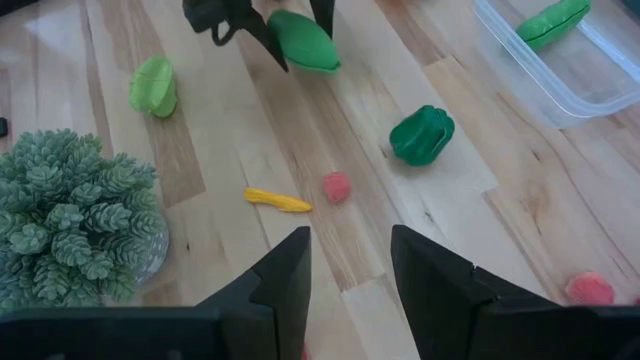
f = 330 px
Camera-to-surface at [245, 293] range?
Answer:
Its depth is about 6.2 cm.
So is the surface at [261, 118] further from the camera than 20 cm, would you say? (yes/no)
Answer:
yes
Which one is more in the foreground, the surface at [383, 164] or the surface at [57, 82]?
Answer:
It looks like the surface at [383, 164] is nearer.
